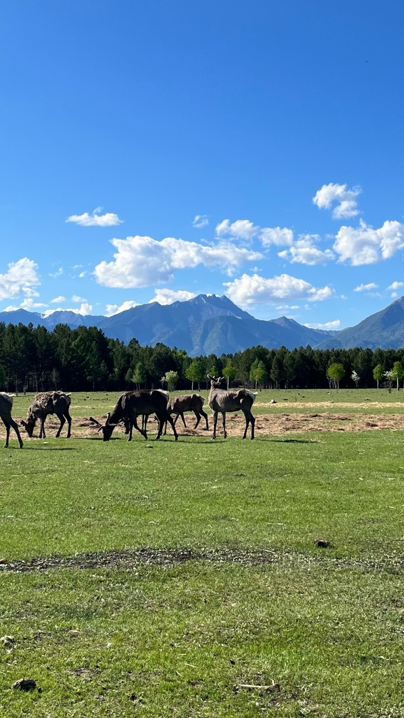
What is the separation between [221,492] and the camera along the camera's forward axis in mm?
17542

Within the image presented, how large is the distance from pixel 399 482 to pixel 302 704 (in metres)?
12.9

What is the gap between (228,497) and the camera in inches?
663

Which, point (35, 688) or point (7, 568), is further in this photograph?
point (7, 568)

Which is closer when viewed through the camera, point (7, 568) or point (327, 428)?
point (7, 568)

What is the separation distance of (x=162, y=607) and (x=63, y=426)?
34634mm

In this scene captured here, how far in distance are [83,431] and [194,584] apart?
99.4ft

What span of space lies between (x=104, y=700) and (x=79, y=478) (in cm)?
1352

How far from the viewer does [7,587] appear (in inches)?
397

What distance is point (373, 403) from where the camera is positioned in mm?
68812

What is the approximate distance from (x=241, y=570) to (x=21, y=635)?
12.6 feet

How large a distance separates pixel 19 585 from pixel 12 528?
3708mm

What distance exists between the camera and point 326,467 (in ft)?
72.2

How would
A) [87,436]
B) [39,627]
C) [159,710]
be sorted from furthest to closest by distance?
[87,436], [39,627], [159,710]

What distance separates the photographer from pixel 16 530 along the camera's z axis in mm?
13495

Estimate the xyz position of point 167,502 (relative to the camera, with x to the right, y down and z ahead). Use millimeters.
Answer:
(-842, 3533, 16127)

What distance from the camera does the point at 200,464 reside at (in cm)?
2280

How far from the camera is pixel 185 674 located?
7.33 metres

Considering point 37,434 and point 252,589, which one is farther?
point 37,434

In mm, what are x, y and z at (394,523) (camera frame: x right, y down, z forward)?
(4037, 3483, 14082)

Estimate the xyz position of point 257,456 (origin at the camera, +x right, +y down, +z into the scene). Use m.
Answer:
(2.07, 3.71, 24.67)

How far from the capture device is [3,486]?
18620mm

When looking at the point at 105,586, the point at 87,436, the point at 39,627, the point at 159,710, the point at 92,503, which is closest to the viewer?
the point at 159,710
